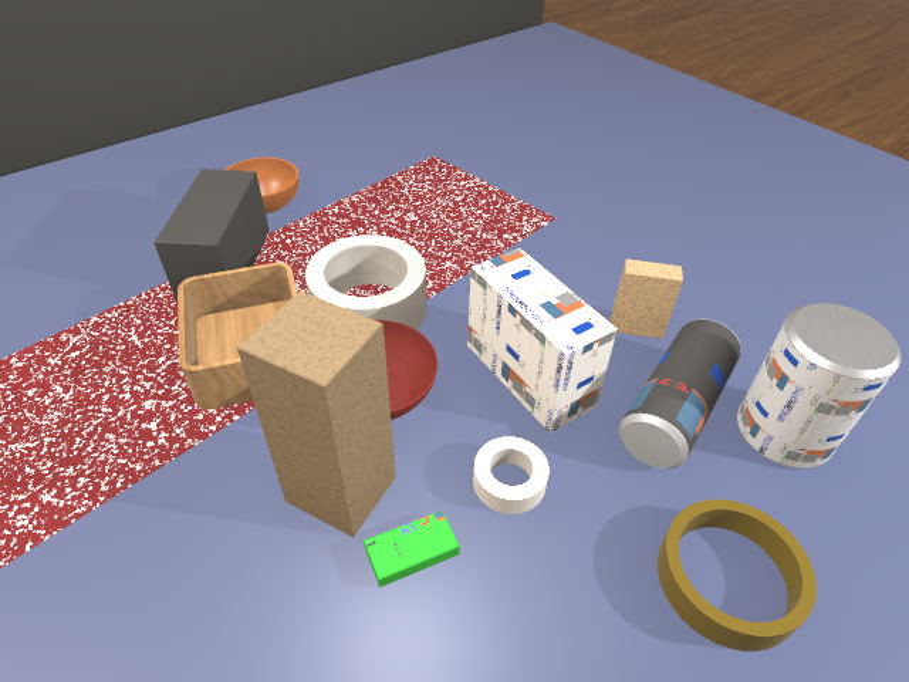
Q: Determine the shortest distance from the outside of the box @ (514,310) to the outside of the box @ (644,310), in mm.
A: about 74 mm
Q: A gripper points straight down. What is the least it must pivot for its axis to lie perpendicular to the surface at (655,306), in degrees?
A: about 90°
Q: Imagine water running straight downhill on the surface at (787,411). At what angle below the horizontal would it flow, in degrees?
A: about 90°
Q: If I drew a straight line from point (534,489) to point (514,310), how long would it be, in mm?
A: about 132 mm
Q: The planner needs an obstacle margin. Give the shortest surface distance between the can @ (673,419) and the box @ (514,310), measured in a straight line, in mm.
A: about 28 mm
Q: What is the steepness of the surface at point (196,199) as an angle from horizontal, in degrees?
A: about 0°
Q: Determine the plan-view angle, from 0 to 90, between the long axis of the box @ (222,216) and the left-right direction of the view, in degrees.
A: about 87°
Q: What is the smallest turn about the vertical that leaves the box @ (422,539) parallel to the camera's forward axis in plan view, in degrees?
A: about 65°
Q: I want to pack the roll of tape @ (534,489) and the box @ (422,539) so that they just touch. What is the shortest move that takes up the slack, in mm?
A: about 32 mm
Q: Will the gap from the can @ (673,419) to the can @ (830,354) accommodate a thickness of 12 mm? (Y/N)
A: Y
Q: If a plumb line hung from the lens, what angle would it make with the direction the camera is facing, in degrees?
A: about 45°
